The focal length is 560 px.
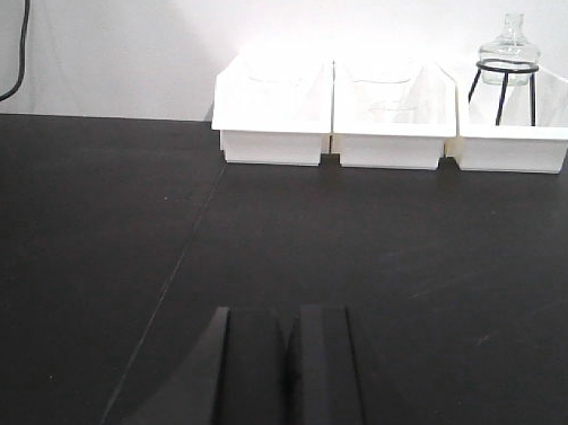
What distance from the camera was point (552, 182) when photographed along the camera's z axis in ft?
2.31

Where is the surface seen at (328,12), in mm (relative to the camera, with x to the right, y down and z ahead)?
(68, -307, 854)

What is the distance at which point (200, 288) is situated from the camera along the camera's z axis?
1.560ft

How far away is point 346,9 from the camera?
849 mm

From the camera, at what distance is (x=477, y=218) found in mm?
606

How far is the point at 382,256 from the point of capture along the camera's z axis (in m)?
0.53

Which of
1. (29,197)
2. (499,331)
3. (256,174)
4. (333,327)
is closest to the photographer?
(333,327)

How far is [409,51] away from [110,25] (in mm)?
472

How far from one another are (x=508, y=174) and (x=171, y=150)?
46.0 cm

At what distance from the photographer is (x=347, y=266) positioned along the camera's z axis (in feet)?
1.67

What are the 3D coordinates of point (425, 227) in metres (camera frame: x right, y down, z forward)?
(0.148, 0.015, 0.584)

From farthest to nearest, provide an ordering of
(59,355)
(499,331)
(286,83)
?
(286,83), (499,331), (59,355)

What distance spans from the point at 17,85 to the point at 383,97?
0.58 metres

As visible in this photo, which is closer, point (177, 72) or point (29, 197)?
point (29, 197)

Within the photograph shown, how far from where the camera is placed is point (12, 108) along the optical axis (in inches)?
37.52

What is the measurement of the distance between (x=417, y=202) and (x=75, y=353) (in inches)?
15.86

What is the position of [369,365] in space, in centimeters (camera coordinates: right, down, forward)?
(1.4, 2.6, 9.5)

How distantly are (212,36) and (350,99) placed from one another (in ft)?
0.92

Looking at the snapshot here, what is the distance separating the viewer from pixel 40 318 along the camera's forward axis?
0.43 meters

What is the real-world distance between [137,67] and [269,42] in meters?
0.22

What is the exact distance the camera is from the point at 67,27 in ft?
2.91

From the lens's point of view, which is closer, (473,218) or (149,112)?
(473,218)

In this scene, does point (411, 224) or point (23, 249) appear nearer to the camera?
point (23, 249)
